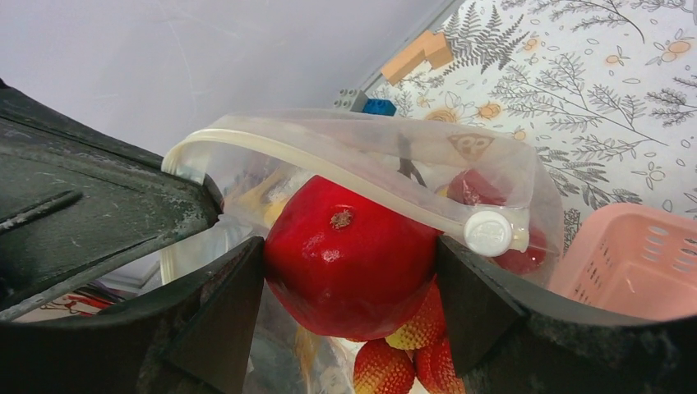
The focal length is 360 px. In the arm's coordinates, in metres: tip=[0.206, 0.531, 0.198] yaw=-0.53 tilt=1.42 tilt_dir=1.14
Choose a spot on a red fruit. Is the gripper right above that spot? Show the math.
Red fruit: at (349, 254)
Going straight down, the gripper lands at: (350, 244)
Gap right in the picture ~ 0.016 m
Gap up in the picture ~ -0.015 m
Picture right, in the arm's axes = (cos(yaw), sin(yaw)) = (cos(-0.53), sin(-0.53)) = (0.863, -0.506)
Picture up, in the arm's axes = (-sin(yaw), cos(yaw)) = (0.506, 0.863)
Move = gap right * picture right + gap up * picture up = 0.016 * (0.863, -0.506) + (-0.015) * (0.506, 0.863) = (0.006, -0.021) m
Goal = tip + move = (0.206, 0.531) + (0.006, -0.021) = (0.212, 0.510) m
Distance to move = sqrt(0.006**2 + (-0.021)**2) = 0.022 m
Lined up (within 0.02 m)? 0.022 >= 0.02, so no
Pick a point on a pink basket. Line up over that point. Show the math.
Pink basket: at (625, 271)
Going straight down, the gripper lands at: (350, 244)
Gap right in the picture ~ 0.102 m
Gap up in the picture ~ 0.019 m, ignoring height (the point only appears below the landing spot because of the viewpoint)
Picture right, in the arm's axes = (cos(yaw), sin(yaw)) = (cos(-0.53), sin(-0.53)) = (0.863, -0.506)
Picture up, in the arm's axes = (-sin(yaw), cos(yaw)) = (0.506, 0.863)
Move = gap right * picture right + gap up * picture up = 0.102 * (0.863, -0.506) + 0.019 * (0.506, 0.863) = (0.098, -0.035) m
Goal = tip + move = (0.206, 0.531) + (0.098, -0.035) = (0.304, 0.496) m
Distance to move = sqrt(0.098**2 + (-0.035)**2) = 0.104 m
Already lined up (within 0.02 m)? 0.104 >= 0.02, so no
